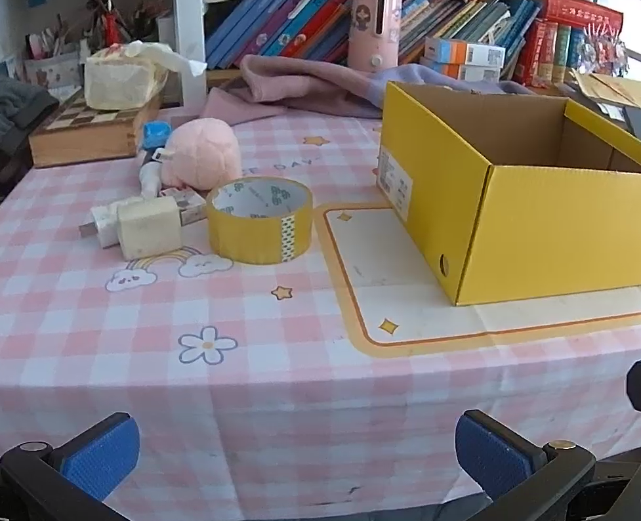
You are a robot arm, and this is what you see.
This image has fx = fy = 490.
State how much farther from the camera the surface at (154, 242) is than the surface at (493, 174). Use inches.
3.8
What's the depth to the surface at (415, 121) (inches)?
16.3
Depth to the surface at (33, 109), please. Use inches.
26.6
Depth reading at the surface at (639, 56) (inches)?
33.6
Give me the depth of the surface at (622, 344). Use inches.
13.4
